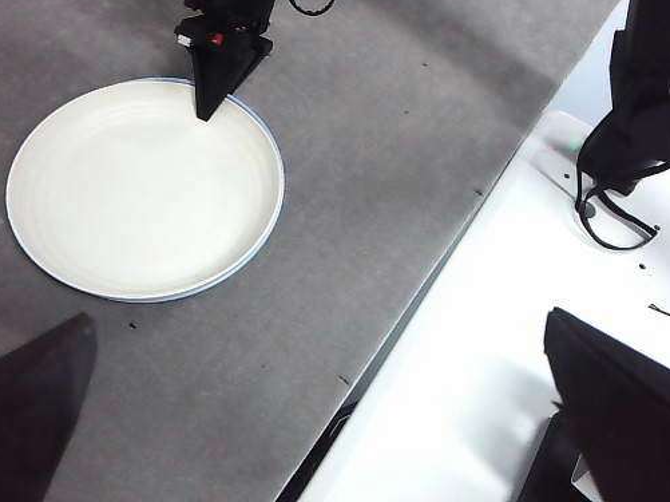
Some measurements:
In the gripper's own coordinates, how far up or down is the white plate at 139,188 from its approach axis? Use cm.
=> down: 11.0
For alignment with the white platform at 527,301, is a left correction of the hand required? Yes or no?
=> no
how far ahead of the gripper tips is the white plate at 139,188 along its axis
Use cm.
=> 36.3
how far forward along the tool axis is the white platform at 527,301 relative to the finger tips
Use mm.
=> 337
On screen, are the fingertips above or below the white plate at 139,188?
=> below
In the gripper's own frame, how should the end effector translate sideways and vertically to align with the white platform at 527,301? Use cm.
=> right: 17.0, down: 20.2
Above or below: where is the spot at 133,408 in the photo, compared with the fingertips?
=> below
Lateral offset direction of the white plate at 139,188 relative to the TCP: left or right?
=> left
